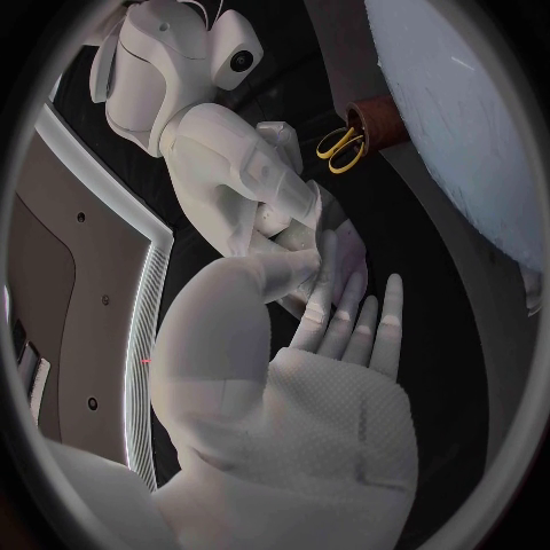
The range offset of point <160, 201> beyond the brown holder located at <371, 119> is 96.2 centimeters.
